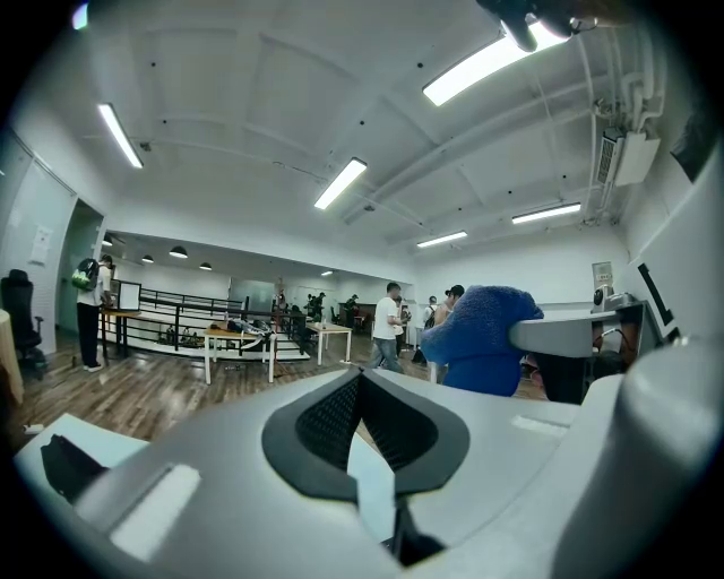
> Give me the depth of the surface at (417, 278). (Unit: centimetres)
about 546.3 centimetres
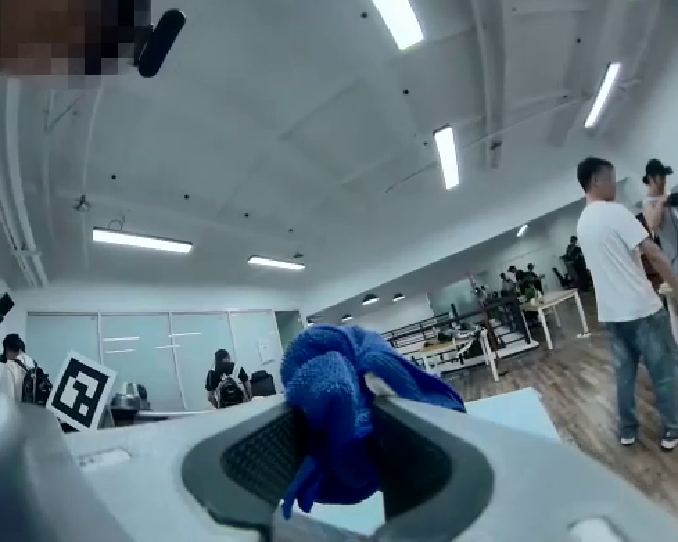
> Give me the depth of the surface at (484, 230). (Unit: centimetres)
about 343.6 centimetres
